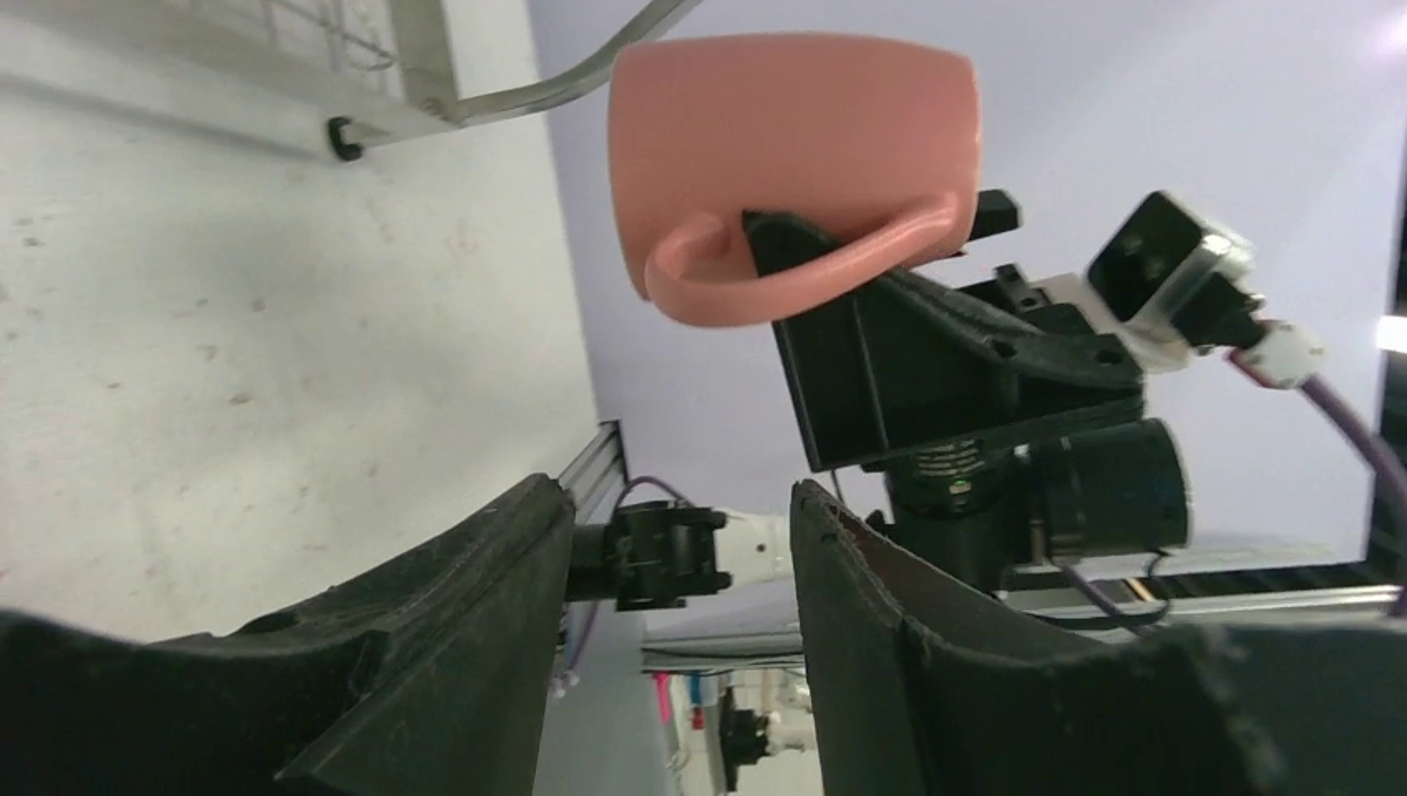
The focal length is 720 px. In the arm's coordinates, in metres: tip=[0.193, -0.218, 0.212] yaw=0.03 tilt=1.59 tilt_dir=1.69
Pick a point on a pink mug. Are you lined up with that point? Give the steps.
Pink mug: pixel (818, 125)
Spot straight below the gripper: left of the picture
Offset right in the picture ≈ -0.029 m, ignoring height (the point only appears right of the landing spot because of the viewpoint)
Offset up in the picture ≈ 0.094 m
Picture right, in the arm's axes = (cos(yaw), sin(yaw)) = (cos(0.03), sin(0.03)) = (1.000, 0.030)
Picture up, in the arm's axes = (-sin(yaw), cos(yaw)) = (-0.030, 1.000)
Move = offset right × picture right + offset up × picture up = -0.029 × (1.000, 0.030) + 0.094 × (-0.030, 1.000) = (-0.032, 0.093) m
Goal = tip + move = (0.193, -0.218) + (-0.032, 0.093) = (0.161, -0.125) m
Length of the move = √((-0.032)² + 0.093²) = 0.098 m
Lined up (within 0.02 m)? 0.098 ≥ 0.02, so no
